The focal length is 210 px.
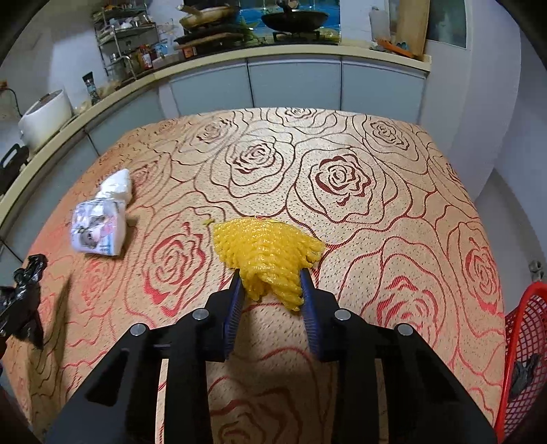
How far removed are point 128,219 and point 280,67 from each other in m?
0.771

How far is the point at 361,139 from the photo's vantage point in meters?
0.239

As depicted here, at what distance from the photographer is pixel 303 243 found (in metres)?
0.135

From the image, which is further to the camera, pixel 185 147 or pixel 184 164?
pixel 185 147

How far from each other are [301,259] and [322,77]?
808mm

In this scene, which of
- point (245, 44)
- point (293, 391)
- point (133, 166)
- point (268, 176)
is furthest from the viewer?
point (245, 44)

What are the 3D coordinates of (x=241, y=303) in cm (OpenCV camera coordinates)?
(-1.6, 4.1, 10.4)

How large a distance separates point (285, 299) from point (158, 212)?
0.510 ft

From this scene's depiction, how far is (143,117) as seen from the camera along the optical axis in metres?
0.687

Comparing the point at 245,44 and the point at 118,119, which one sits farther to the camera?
the point at 245,44

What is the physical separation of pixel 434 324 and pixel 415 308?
0.020 m

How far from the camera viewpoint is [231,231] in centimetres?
13.7

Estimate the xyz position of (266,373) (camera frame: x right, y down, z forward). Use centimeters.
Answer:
(-0.3, 8.4, 9.6)

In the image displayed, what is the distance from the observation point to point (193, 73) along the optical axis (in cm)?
66.8

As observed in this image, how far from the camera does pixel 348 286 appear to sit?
0.125 metres

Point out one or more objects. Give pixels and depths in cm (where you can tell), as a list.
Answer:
- yellow foam net (267, 254)
- rose-patterned tablecloth (342, 178): 19.1 cm
- red mesh basket (520, 342)

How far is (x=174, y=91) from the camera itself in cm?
73.0

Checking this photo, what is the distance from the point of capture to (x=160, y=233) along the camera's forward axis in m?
0.171
